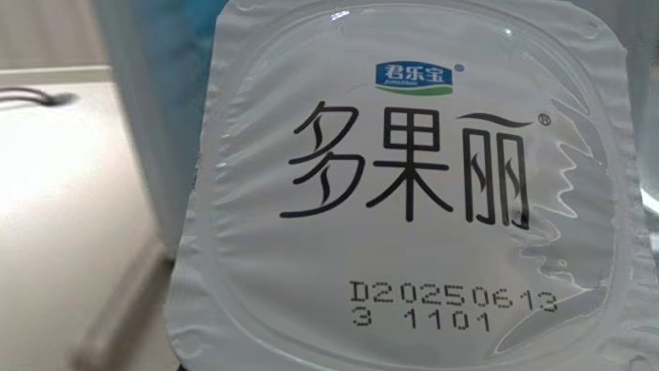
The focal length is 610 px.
- the point at (x=89, y=48) distance from viewpoint: 1136 mm
- greater camera distance (the point at (x=140, y=232), the point at (x=35, y=33)): The point at (x=35, y=33)
- spatial distance the point at (x=89, y=48) to the point at (x=136, y=25): 698 mm
